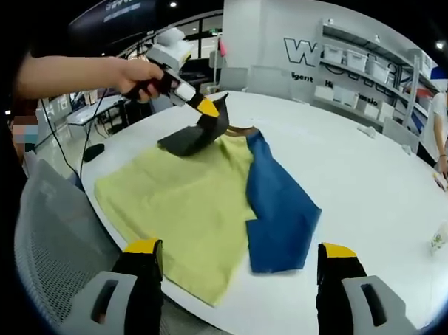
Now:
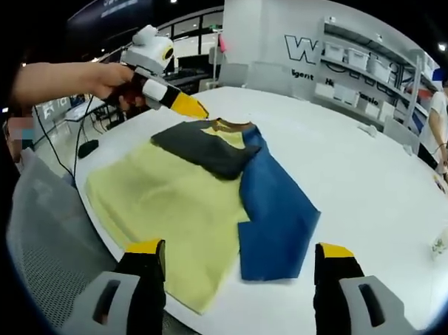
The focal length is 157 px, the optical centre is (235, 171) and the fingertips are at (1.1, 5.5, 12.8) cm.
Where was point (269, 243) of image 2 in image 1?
[275, 239]
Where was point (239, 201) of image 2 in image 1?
[246, 200]
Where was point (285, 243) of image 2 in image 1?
[290, 239]
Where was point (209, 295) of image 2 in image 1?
[221, 288]
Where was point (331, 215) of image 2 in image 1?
[332, 214]
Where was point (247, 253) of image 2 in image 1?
[255, 248]
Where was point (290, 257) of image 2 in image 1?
[295, 251]
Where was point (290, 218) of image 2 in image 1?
[293, 216]
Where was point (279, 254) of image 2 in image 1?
[285, 248]
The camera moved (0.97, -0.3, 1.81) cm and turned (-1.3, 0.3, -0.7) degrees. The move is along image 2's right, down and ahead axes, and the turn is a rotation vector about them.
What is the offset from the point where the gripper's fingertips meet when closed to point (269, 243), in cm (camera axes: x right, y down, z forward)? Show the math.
Same point in image 1: (275, 239)
Lens distortion: small
With the camera's turn undone = (275, 239) rotated by (1.3, -0.3, 0.7) degrees = (273, 235)
Disparity in y = 235 − 243 = -8 px, too small to triangulate
Depth ≈ 19.0 cm
Right of the camera ≈ 4.5 cm
Down from the camera ≈ 9.6 cm
From the fingertips = (right, down, depth) − fingertips = (4.5, 9.6, 19.0) − (1.1, 5.5, 12.8) = (3.4, 4.1, 6.2) cm
Between the fingers? no
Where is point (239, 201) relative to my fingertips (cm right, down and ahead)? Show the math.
Same point in image 1: (246, 200)
Lens distortion: small
With the camera's turn undone = (246, 200) rotated by (1.3, -0.3, 0.7) degrees = (245, 196)
Disparity in x = 245 − 239 = 6 px, too small to triangulate
Depth ≈ 25.2 cm
Right of the camera = (x − centre x) × depth / focal length = (239 − 235) × 25.2 / 157 = 0.6 cm
Down from the camera = (y − centre y) × depth / focal length = (201 − 171) × 25.2 / 157 = 4.8 cm
From the fingertips = (right, down, depth) − fingertips = (0.6, 4.8, 25.2) − (1.1, 5.5, 12.8) = (-0.5, -0.7, 12.4) cm
Between the fingers? no
